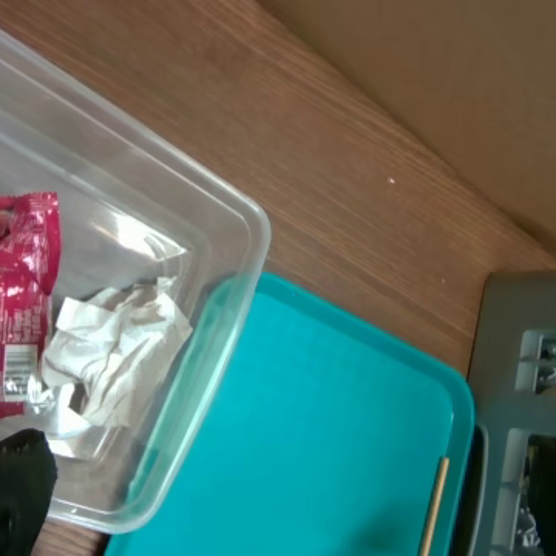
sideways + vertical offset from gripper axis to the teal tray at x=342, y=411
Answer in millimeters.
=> Right by 42 millimeters, then down by 218 millimeters.
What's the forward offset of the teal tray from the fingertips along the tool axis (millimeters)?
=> Approximately 266 millimeters.
